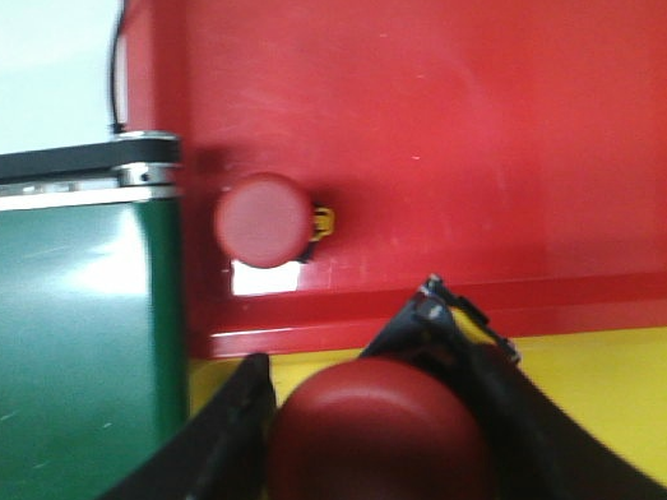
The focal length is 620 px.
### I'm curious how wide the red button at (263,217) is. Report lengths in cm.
3.8 centimeters

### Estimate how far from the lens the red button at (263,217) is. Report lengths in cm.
24.6 centimeters

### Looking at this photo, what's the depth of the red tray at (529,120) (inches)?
12.9 inches

